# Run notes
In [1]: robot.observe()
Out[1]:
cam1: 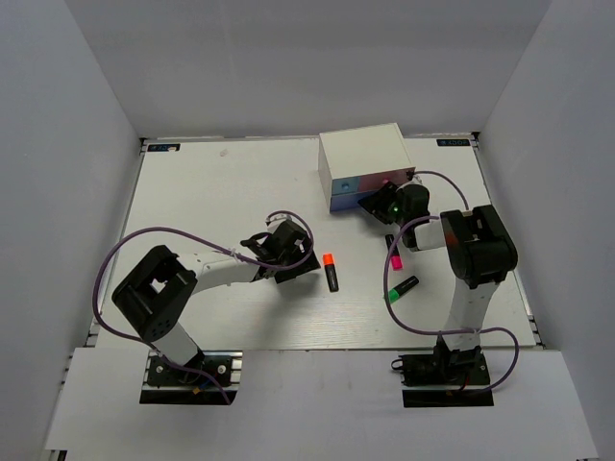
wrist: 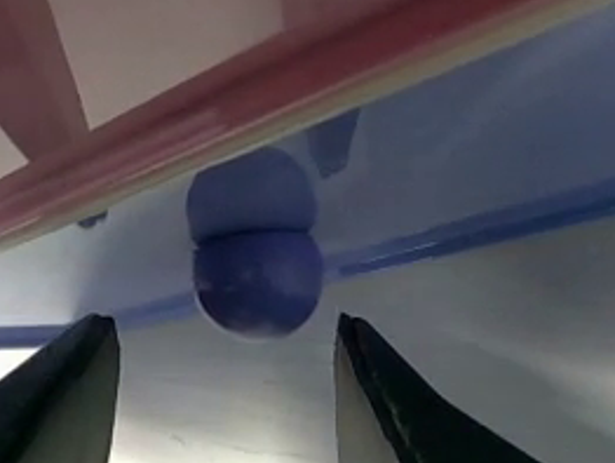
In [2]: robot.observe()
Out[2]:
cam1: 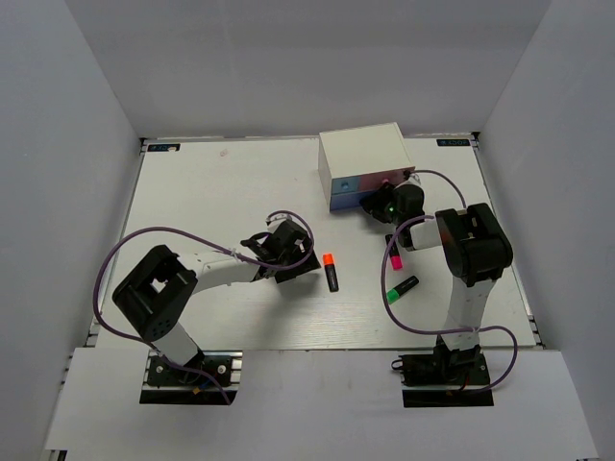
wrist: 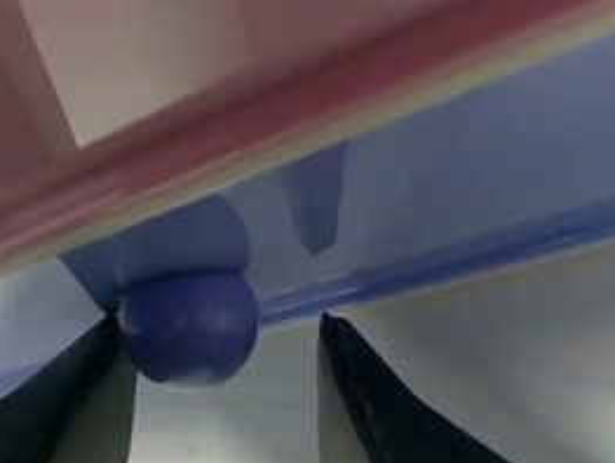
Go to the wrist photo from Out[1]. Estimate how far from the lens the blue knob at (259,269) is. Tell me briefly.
The depth is 0.130 m.
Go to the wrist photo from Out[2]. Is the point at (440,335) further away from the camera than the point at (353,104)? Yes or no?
yes
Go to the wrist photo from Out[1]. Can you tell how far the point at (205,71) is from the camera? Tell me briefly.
Approximately 0.074 m.
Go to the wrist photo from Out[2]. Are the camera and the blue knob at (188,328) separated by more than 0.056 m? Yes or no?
yes
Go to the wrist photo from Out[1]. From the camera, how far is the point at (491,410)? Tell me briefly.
Somewhere near 0.149 m.
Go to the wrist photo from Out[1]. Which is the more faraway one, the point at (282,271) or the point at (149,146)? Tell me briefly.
The point at (282,271) is further.
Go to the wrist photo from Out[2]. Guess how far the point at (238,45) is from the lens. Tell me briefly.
Depth: 0.066 m.
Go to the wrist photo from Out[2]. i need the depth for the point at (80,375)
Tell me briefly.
Approximately 0.115 m.
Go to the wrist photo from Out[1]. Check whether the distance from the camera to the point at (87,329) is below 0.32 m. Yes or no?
yes
